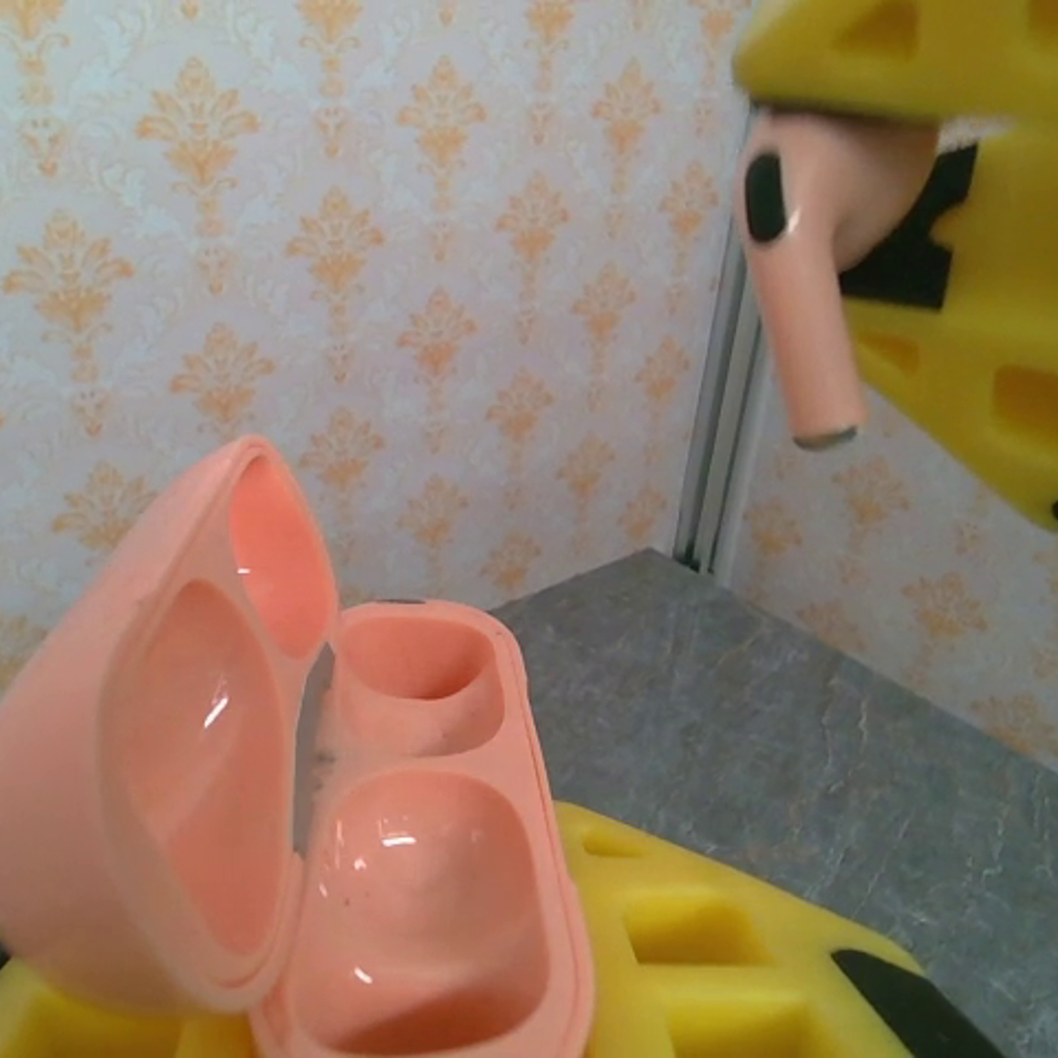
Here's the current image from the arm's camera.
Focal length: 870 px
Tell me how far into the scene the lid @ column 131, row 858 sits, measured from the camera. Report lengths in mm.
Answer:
49
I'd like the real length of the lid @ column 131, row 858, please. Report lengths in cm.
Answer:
4.0
